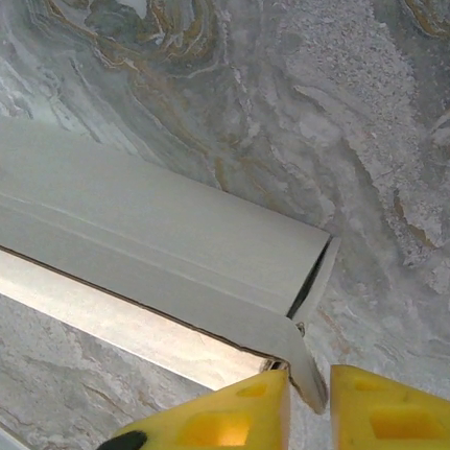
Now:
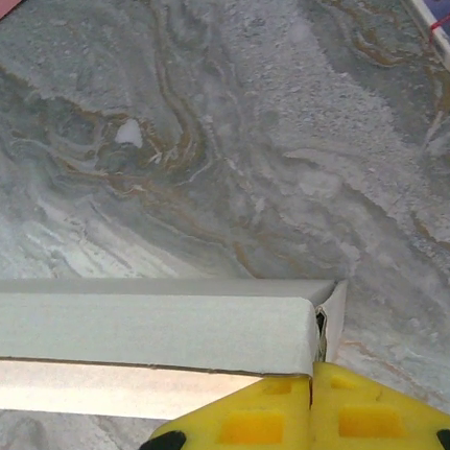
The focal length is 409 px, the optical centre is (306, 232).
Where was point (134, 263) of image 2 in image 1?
[106, 142]
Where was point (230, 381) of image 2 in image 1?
[206, 339]
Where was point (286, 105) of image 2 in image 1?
[313, 35]
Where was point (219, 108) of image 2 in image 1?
[242, 8]
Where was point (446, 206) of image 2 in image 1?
[428, 194]
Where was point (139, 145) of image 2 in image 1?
[142, 15]
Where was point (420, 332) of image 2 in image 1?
[362, 296]
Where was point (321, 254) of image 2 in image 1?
[298, 198]
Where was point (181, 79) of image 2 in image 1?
out of view
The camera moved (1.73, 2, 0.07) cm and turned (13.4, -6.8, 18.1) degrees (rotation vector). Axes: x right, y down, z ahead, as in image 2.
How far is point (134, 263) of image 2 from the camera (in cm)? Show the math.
Match in image 1: (106, 142)
Lens distortion: small
With the camera's turn undone = (106, 142) rotated by (-13.4, 6.8, -18.1) degrees = (161, 295)
Parallax in y = 295 - 263 = 32 px
Pixels from centre = 295 - 232 = 63 px
Depth = (focal length * move down - pixels from centre * move ahead) / parallax = (409 * 2 - 63 * 0.07) / 32 = (818 - 4.41) / 32 = 813.59 / 32 = 25.4 cm
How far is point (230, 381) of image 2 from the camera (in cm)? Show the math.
Match in image 1: (206, 339)
Lens distortion: small
With the camera's turn undone = (206, 339) rotated by (-13.4, 6.8, -18.1) degrees = (305, 467)
Parallax in y = 467 - 381 = 86 px
Pixels from centre = 467 - 232 = 235 px
Depth = (focal length * move down - pixels from centre * move ahead) / parallax = (409 * 2 - 235 * 0.07) / 86 = (818 - 16.45) / 86 = 801.55 / 86 = 9.3 cm
